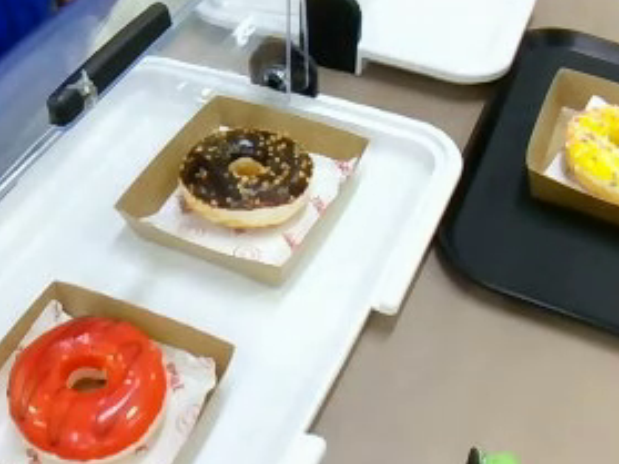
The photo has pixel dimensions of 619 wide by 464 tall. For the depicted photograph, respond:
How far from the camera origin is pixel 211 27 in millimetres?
734

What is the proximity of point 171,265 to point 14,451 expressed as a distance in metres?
0.167

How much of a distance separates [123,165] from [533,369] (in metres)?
0.336

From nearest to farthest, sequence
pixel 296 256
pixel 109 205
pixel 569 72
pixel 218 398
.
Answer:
pixel 218 398 < pixel 296 256 < pixel 109 205 < pixel 569 72

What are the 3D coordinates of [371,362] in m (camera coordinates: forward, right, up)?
(0.493, 0.039, -0.080)

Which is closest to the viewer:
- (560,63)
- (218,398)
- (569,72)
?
(218,398)

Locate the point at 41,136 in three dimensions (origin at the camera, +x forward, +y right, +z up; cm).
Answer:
(34.3, -11.9, 4.3)

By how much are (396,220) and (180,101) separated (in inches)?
8.35

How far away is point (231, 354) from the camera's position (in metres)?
0.458

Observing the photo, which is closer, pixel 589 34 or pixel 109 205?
pixel 109 205

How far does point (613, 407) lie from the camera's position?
0.472 m

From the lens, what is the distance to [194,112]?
2.104 ft

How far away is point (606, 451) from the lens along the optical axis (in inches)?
17.74

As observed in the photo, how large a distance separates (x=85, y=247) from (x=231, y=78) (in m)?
0.204

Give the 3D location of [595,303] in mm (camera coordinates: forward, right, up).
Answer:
(527, 197, -47)

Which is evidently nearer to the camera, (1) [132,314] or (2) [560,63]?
(1) [132,314]

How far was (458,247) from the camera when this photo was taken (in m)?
0.557

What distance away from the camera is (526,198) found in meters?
0.596

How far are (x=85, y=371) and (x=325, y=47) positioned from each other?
14.44 inches

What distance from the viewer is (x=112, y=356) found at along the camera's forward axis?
1.468 feet

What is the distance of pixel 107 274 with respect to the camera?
1.733ft

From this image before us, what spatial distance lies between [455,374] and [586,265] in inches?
5.49

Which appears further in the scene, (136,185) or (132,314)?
(136,185)
